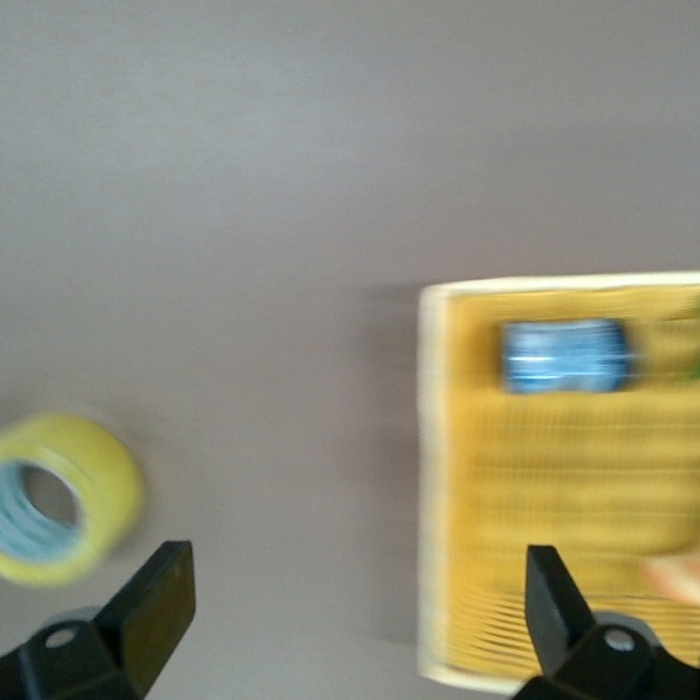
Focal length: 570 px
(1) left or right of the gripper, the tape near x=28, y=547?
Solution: left
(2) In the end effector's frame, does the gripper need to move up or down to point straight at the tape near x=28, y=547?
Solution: down
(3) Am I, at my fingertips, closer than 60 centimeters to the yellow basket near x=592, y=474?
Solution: yes
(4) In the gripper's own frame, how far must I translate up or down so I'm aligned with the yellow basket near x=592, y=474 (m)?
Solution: down: 0.059 meters
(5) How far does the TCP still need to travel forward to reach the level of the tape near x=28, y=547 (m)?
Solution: about 0.243 meters
